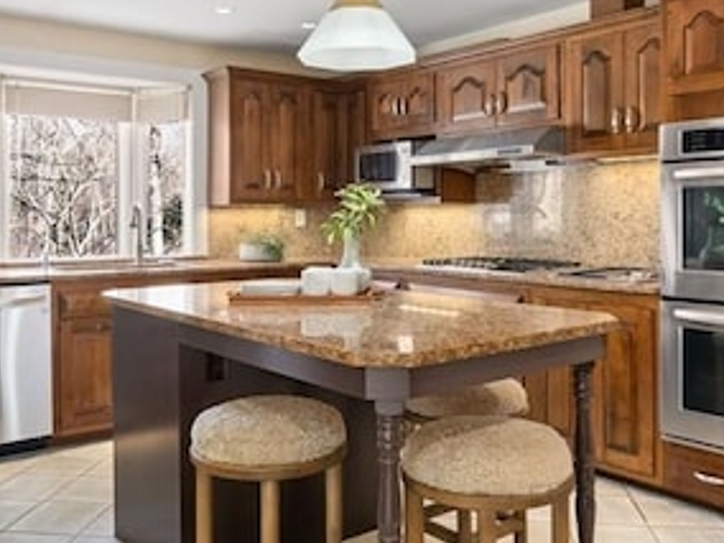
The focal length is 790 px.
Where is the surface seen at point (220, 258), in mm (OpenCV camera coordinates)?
(-991, -99, 5525)

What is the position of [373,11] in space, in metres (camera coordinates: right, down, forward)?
(0.04, -0.83, 2.47)

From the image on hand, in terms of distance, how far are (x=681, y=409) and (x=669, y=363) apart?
19cm

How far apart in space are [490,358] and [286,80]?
3.86 meters

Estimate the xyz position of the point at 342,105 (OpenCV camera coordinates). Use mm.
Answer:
(-141, -1213, 5691)

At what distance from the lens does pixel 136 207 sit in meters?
5.29

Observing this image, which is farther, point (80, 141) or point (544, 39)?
point (80, 141)

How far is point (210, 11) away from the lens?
455 centimetres

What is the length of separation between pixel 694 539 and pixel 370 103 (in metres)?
3.50

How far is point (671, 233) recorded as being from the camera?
3305 mm

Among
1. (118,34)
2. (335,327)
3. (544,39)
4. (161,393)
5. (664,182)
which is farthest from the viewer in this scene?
(118,34)

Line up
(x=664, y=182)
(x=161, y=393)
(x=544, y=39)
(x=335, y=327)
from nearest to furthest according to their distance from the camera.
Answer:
(x=335, y=327) → (x=161, y=393) → (x=664, y=182) → (x=544, y=39)

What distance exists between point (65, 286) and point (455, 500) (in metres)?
3.09

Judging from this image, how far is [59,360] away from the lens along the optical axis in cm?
434

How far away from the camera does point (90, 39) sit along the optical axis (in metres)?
4.94

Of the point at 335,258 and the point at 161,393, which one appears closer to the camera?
the point at 161,393

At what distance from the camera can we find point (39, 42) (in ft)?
15.6

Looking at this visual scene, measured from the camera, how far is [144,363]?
285 cm

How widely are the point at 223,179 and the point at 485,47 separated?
1.94m

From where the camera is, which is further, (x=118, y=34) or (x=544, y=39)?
(x=118, y=34)

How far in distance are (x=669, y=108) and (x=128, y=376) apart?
2.46 meters

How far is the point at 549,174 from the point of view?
15.6 feet

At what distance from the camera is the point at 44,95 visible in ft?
16.0
